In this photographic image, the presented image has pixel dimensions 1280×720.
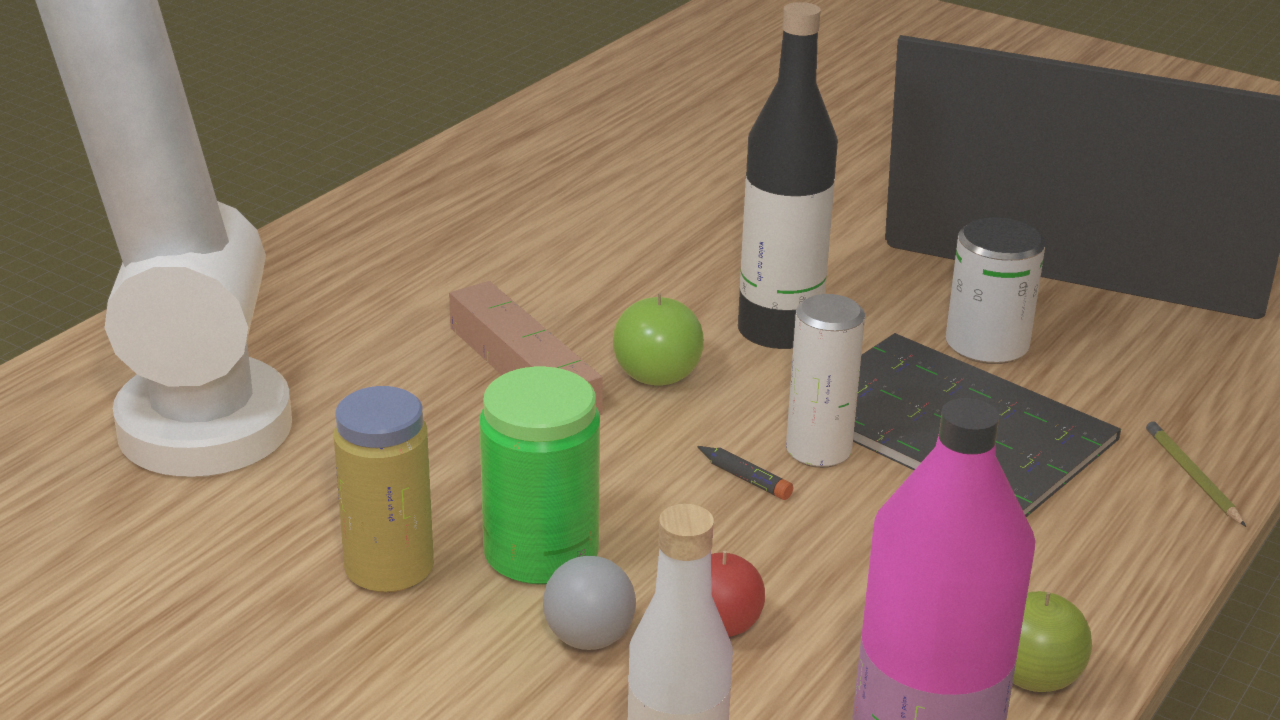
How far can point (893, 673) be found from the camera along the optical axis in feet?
3.323

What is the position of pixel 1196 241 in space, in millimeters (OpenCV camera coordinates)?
(502, -107, 1648)

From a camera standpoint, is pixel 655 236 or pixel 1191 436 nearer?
pixel 1191 436

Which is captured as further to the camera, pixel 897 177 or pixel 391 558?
pixel 897 177

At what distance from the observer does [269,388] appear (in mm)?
1477

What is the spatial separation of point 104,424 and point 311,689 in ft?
1.251

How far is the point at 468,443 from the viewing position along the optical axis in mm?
1478

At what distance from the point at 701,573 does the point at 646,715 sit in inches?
3.95

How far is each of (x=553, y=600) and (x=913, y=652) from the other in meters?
0.318

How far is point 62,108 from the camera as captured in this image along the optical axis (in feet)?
11.709

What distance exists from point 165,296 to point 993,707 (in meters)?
0.685

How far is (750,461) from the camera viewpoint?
1465mm

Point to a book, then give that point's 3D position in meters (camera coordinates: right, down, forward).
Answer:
(933, 378), at (0.250, 0.016, 1.556)

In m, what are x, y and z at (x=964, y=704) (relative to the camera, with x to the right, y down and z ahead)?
(0.179, 0.190, 1.010)

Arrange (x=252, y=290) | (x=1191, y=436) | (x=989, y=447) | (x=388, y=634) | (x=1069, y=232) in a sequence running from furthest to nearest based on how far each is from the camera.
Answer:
(x=1069, y=232) → (x=1191, y=436) → (x=252, y=290) → (x=388, y=634) → (x=989, y=447)

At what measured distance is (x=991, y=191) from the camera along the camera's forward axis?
5.568ft

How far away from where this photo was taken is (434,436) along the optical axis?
1.486 meters

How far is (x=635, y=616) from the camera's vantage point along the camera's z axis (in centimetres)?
129.7
